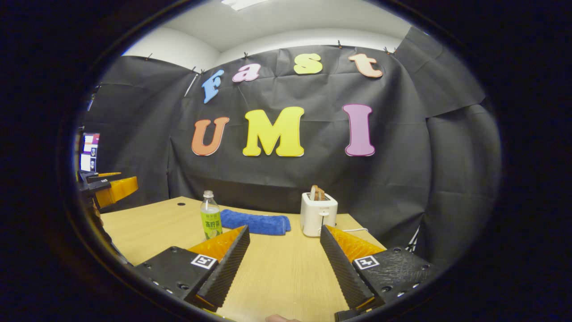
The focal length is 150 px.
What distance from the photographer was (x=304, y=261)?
357 mm

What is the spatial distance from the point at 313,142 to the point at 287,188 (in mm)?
293

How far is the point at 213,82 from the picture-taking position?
86.9cm

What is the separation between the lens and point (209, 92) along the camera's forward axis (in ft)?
2.885

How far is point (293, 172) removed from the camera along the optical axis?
735 millimetres

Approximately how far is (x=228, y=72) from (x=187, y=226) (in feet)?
3.965

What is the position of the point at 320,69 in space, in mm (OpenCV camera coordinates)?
(220, -711, 648)

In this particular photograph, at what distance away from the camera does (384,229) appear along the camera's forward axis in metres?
0.586

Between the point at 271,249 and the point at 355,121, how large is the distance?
71.0cm

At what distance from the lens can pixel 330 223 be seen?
477 millimetres

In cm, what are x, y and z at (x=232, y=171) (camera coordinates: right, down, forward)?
(-29.4, -1.7, 82.4)

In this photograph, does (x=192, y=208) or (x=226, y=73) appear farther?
(x=226, y=73)

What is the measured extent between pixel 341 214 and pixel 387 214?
0.257 meters

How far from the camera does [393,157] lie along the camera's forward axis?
1.840 feet

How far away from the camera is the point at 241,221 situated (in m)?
0.629

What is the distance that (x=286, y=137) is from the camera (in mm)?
735

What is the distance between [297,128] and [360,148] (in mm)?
333

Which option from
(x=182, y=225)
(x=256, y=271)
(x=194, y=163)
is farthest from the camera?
(x=194, y=163)

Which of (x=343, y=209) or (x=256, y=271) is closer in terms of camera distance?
(x=256, y=271)

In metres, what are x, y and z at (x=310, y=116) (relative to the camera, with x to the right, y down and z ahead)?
(0.138, -0.334, 0.693)

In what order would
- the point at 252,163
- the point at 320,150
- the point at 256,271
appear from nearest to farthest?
the point at 256,271
the point at 320,150
the point at 252,163

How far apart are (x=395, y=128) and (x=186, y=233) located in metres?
1.067
